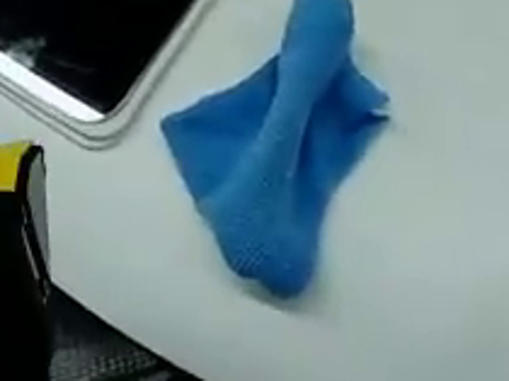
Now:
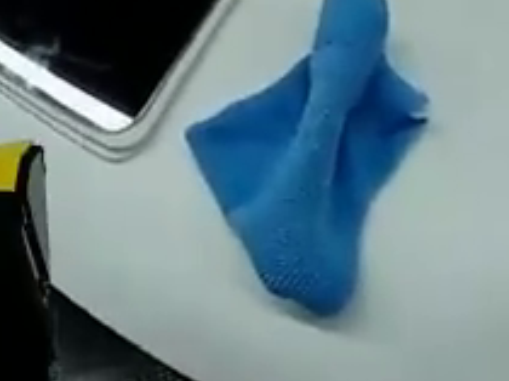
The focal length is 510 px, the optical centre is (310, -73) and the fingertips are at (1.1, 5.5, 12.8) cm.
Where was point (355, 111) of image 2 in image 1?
[319, 108]
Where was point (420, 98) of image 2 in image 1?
[382, 96]
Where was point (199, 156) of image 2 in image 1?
[174, 146]
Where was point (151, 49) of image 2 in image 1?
[131, 47]
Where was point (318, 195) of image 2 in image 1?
[281, 185]
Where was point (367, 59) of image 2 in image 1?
[332, 60]
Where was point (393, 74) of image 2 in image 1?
[357, 74]
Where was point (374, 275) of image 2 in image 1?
[334, 260]
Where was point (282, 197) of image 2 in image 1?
[247, 186]
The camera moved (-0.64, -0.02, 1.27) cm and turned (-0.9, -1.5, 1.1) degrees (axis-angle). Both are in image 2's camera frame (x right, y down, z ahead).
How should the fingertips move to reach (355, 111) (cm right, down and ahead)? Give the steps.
In image 1: (319, 108)
Lens distortion: too large to triangulate
Estimated depth ~ 17.8 cm
Right of the camera ~ 1.7 cm
Down from the camera ~ 6.7 cm
From the fingertips = (right, down, depth) - fingertips = (1.7, 6.7, 17.8) - (1.1, 5.5, 12.8) = (0.6, 1.2, 5.0) cm
If I closed now, would that point be between the fingertips? no
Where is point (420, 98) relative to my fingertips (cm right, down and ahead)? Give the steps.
In image 1: (382, 96)
Lens distortion: too large to triangulate
Estimated depth ~ 18.1 cm
Right of the camera ~ 4.1 cm
Down from the camera ~ 6.4 cm
From the fingertips = (right, down, depth) - fingertips = (4.1, 6.4, 18.1) - (1.1, 5.5, 12.8) = (3.0, 0.9, 5.3) cm
If I closed now, would that point be between the fingertips? no
